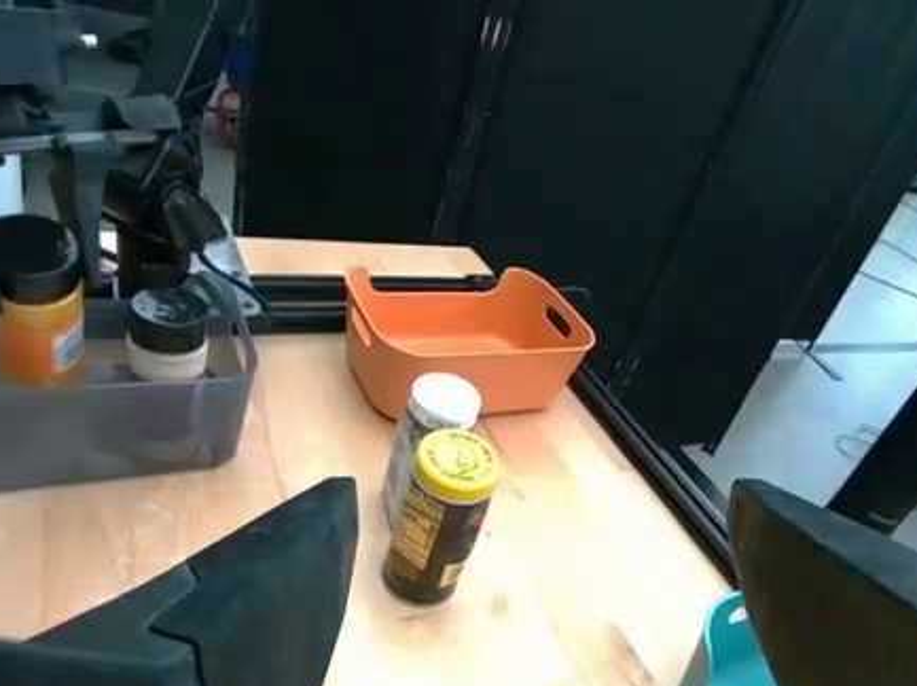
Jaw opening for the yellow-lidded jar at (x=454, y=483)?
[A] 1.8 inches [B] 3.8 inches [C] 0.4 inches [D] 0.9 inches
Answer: A
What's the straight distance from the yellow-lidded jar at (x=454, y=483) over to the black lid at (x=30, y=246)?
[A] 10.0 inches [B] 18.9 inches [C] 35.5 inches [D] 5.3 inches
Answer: A
